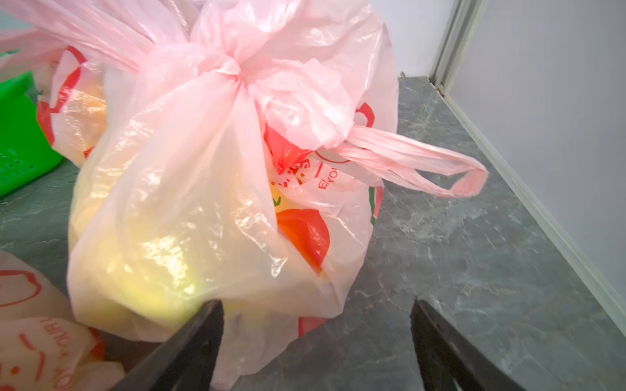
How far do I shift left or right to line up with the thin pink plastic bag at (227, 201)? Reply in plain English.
1.4 inches to the left or so.
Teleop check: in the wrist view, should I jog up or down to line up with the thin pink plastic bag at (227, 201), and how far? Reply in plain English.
Roughly 1.8 inches up.
